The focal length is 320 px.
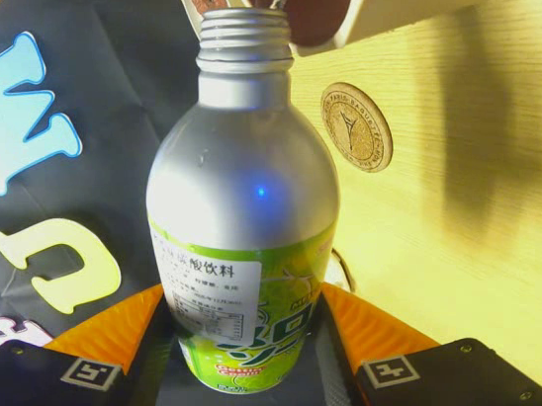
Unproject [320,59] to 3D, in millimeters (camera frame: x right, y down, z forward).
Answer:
(50, -154, 278)

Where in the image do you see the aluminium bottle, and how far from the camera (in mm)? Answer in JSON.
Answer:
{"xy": [242, 204], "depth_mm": 83}

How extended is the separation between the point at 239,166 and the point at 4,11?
0.83 meters

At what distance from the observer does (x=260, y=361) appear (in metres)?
0.12

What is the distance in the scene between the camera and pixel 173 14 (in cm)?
56.2

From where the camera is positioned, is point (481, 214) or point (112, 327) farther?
point (481, 214)

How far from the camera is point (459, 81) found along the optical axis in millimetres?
164

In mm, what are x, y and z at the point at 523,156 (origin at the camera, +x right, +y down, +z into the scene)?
(154, -24, 151)

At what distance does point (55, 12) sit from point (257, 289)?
777 mm

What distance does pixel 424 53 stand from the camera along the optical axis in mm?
174

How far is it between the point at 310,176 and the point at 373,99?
0.648ft

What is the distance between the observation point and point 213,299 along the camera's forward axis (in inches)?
3.93

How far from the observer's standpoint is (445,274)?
0.30m

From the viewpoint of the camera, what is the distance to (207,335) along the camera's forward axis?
114 mm

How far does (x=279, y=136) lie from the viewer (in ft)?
0.28

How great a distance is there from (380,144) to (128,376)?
0.28 metres

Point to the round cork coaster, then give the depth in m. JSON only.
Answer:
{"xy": [356, 126], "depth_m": 0.293}

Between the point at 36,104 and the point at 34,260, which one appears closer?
the point at 36,104

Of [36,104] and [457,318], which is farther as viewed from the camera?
[36,104]
